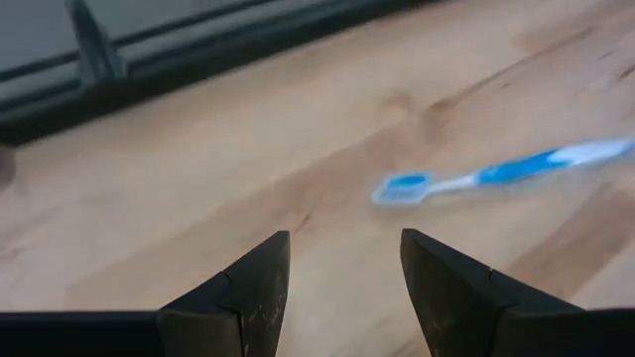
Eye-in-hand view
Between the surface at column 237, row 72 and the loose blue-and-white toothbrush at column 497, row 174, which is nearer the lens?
loose blue-and-white toothbrush at column 497, row 174

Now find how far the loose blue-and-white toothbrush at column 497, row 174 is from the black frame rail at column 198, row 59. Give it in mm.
204

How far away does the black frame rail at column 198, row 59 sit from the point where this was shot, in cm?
21.0

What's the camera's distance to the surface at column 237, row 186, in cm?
18.0

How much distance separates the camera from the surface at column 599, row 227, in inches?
7.1

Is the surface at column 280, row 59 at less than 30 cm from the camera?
yes

